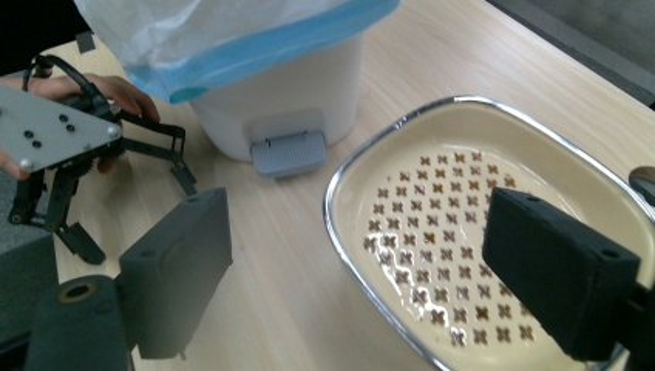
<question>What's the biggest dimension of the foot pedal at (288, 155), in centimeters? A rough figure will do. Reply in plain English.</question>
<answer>Judging from the image, the foot pedal at (288, 155) is about 7 cm long.</answer>
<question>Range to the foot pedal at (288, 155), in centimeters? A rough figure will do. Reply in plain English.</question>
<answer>The camera sees the foot pedal at (288, 155) at a depth of 31 cm.</answer>
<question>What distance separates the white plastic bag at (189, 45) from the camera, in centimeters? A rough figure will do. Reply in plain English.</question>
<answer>In camera coordinates, the white plastic bag at (189, 45) has a depth of 18 cm.</answer>
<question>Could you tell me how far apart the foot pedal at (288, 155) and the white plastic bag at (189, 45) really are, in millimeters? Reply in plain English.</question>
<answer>A straight line from the foot pedal at (288, 155) to the white plastic bag at (189, 45) would be 147 mm long.</answer>
